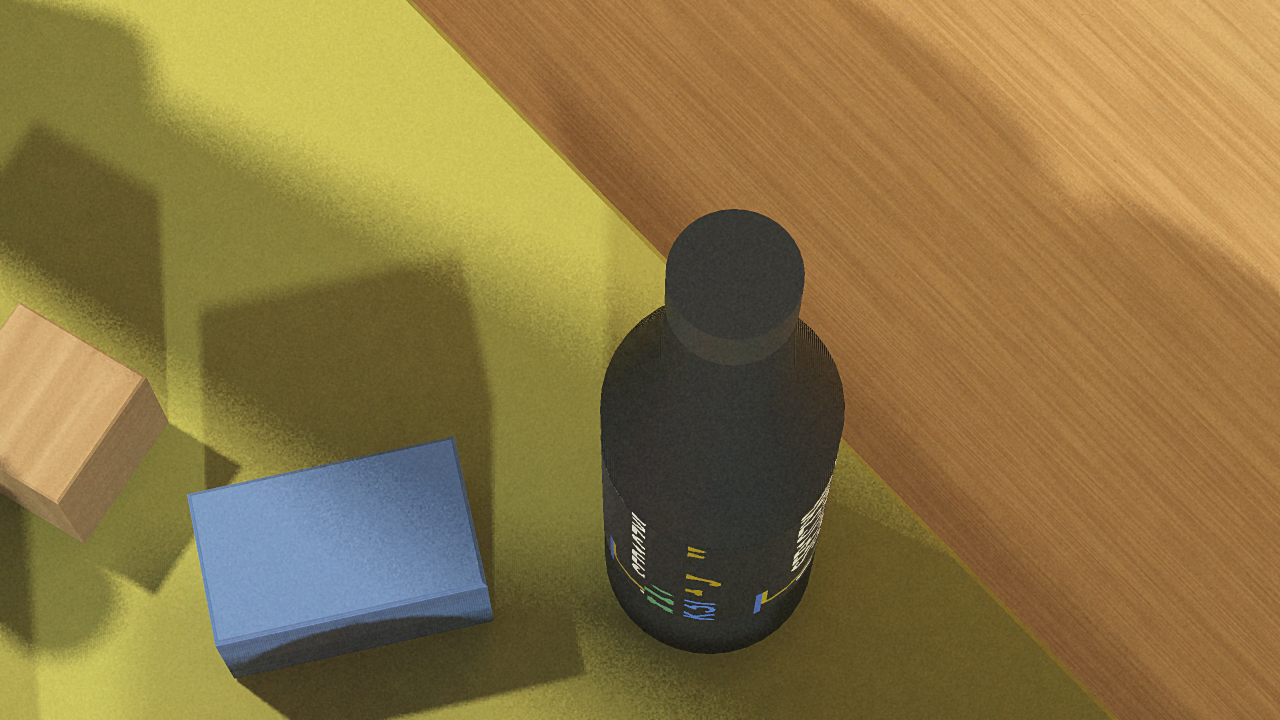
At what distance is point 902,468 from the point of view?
1.374m

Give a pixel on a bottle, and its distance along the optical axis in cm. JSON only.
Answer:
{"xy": [719, 441], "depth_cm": 68.4}

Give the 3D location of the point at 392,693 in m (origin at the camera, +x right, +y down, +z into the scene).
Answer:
(-0.070, 0.095, 0.836)

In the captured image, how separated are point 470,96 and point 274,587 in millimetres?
177

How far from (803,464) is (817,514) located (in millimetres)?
51

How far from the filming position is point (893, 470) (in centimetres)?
138.9

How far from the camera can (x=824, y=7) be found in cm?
104.9

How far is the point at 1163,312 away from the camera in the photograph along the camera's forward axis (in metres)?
0.995

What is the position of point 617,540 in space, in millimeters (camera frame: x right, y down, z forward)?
(-6, 48, 780)

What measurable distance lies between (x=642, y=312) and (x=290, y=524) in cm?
13.1

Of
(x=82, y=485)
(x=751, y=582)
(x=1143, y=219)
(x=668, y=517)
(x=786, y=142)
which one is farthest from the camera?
(x=786, y=142)

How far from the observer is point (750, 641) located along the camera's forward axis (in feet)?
2.742

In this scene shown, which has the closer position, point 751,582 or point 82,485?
point 751,582

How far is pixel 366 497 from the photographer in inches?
31.92

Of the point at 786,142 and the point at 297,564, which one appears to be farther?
the point at 786,142

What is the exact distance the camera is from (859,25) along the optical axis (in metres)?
1.035

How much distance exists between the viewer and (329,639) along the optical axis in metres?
0.819

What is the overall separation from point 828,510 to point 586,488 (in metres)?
0.071
